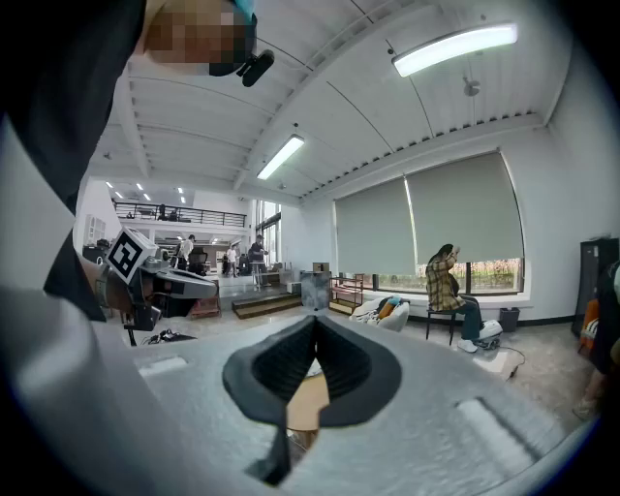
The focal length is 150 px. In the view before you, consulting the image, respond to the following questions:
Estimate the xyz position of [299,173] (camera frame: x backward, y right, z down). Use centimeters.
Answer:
(-302.7, -30.5, -153.3)

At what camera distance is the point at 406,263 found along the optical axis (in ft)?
7.879

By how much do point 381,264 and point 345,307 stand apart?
1.110m

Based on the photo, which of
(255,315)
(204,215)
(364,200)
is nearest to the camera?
(255,315)

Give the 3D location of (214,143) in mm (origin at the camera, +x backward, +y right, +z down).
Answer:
(-1799, -1574, -1588)

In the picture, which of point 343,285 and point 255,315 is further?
point 343,285

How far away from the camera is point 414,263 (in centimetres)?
229.2

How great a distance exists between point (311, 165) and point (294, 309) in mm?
3120

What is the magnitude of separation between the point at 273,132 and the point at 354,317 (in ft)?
9.780

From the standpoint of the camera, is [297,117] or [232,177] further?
[232,177]

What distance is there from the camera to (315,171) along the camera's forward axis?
2.991 metres

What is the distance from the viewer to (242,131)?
1687 mm

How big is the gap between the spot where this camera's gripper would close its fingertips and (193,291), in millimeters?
224

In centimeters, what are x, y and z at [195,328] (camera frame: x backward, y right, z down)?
(-184.1, -196.9, 141.6)

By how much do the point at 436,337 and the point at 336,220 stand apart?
3.087m

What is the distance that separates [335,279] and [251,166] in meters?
2.832

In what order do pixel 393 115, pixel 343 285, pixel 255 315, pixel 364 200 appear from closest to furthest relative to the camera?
pixel 393 115, pixel 255 315, pixel 364 200, pixel 343 285

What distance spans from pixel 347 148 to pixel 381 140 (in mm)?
591

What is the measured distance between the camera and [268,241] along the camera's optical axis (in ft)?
20.274

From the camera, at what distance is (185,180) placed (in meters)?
2.349

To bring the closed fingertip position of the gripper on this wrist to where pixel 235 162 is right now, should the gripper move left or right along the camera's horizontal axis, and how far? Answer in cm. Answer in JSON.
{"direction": "left", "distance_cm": 146.3}

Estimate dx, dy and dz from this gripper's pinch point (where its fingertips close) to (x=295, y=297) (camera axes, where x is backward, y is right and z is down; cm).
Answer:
(-351.7, -45.0, 133.9)

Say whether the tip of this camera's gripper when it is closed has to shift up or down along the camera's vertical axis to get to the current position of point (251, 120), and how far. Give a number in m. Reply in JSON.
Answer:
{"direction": "up", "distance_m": 1.707}

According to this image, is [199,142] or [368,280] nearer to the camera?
[199,142]

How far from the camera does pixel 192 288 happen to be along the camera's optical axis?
203 mm

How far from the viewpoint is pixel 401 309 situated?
68.35 inches

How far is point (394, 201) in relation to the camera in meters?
2.558
